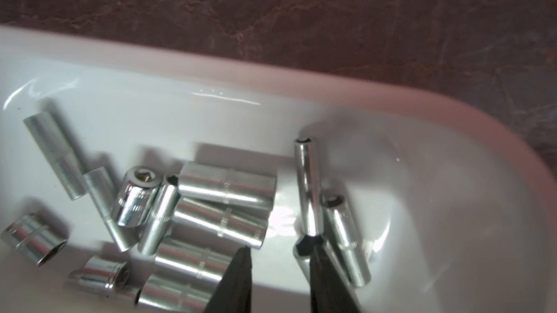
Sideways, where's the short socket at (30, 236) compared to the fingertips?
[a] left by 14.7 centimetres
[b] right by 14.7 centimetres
[a]
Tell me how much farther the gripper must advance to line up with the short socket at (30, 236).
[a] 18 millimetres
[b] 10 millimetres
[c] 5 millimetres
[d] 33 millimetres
[d]
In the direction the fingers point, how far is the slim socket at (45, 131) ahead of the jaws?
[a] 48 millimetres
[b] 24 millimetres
[a]
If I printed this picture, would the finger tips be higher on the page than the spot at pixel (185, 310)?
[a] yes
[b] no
[a]
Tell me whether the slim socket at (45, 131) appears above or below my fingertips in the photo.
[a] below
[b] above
[b]
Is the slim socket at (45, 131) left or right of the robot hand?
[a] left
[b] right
[a]
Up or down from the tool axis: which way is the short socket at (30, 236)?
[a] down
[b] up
[a]
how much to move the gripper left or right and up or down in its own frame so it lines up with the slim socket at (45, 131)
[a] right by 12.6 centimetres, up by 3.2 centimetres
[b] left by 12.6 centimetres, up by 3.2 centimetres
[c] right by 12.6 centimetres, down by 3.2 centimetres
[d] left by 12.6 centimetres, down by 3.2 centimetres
[b]
